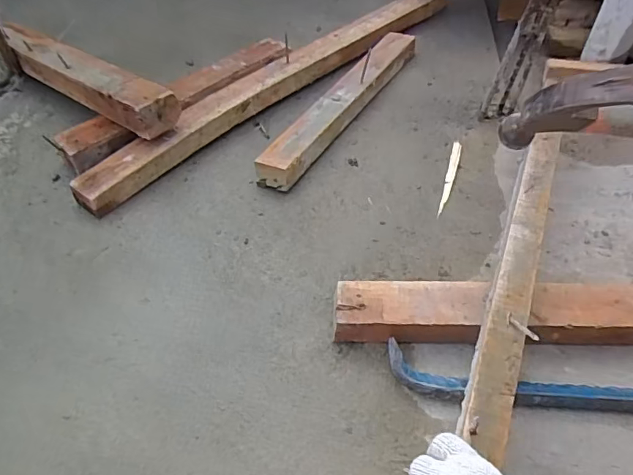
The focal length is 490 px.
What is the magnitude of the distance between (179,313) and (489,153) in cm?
52.8

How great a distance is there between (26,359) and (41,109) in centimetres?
53.6

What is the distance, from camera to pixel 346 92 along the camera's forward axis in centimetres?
84.6

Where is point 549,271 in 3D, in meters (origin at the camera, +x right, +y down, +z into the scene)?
(0.300, 0.044, 0.633)

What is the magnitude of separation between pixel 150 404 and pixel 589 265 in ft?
1.841

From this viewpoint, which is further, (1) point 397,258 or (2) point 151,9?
(2) point 151,9

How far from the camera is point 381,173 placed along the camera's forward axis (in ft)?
2.507

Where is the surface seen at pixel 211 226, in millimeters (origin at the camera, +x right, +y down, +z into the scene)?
(-149, -15, 696)

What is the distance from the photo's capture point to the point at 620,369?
54.3 centimetres

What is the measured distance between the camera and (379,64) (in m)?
0.922

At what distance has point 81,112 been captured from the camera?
2.897ft

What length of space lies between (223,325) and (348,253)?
18.8 centimetres

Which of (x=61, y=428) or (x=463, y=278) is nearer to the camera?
(x=61, y=428)

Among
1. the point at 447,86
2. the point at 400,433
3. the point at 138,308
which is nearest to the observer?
the point at 400,433

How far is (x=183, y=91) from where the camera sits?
0.866m

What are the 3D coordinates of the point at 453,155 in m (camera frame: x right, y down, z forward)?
(0.218, -0.130, 0.779)

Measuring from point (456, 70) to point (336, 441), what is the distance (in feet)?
2.478

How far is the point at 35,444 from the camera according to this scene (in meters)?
0.500

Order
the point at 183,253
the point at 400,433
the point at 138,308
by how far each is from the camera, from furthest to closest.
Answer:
1. the point at 183,253
2. the point at 138,308
3. the point at 400,433

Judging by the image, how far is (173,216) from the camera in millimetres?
709

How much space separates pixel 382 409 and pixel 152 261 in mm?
353

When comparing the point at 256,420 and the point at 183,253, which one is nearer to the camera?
the point at 256,420

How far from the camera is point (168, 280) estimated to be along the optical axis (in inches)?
25.07
